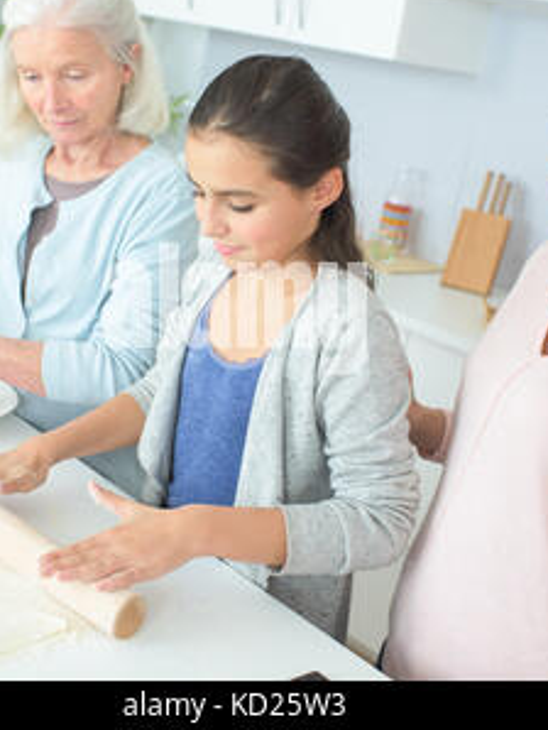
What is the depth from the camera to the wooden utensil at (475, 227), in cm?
278.7
